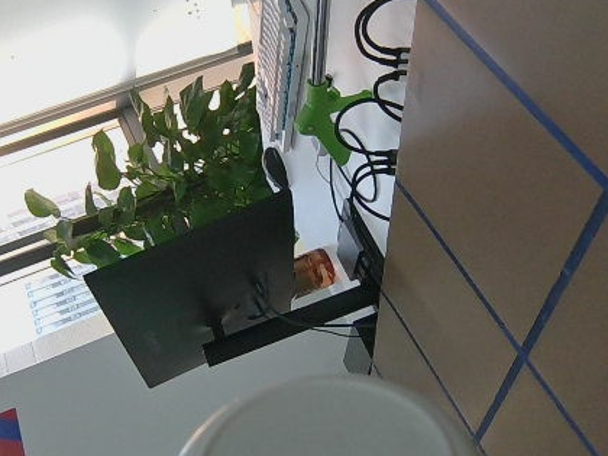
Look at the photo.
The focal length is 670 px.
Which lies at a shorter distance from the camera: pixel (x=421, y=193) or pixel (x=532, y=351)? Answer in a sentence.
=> Of pixel (x=421, y=193) and pixel (x=532, y=351), the shallower in depth is pixel (x=532, y=351).
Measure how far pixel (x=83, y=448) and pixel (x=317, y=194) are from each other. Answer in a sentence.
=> The direct distance between pixel (x=83, y=448) and pixel (x=317, y=194) works out to 161.2 cm.
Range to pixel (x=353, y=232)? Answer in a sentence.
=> From the lens, pixel (x=353, y=232) is about 114.3 cm away.
